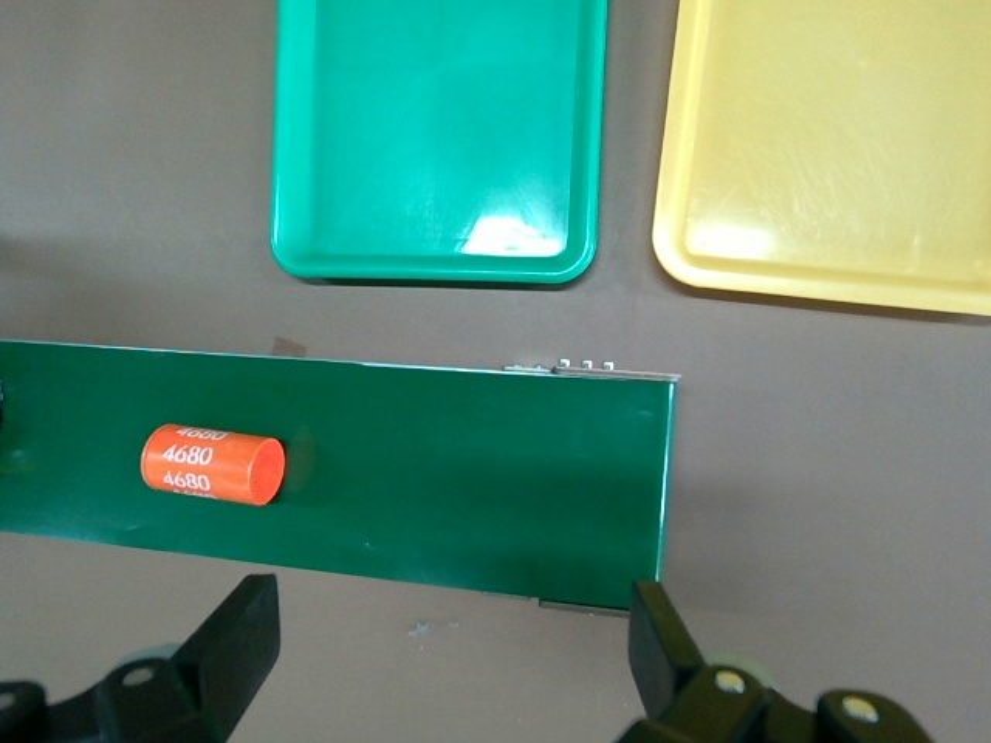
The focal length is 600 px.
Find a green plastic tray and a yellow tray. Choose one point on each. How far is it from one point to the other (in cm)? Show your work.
Green plastic tray: pixel (438, 123), depth ≈ 46.8 cm
Yellow tray: pixel (827, 155), depth ≈ 42.1 cm
Difference in the image plane ≈ 28.3 cm
Depth difference = 46.8 − 42.1 = 4.7 cm
Straight-line distance = √(difference in the image plane² + depth difference²) = √(28.3² + 4.7²) = 28.7 cm
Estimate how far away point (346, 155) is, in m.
0.482
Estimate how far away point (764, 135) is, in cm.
42.8
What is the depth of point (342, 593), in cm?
49.7
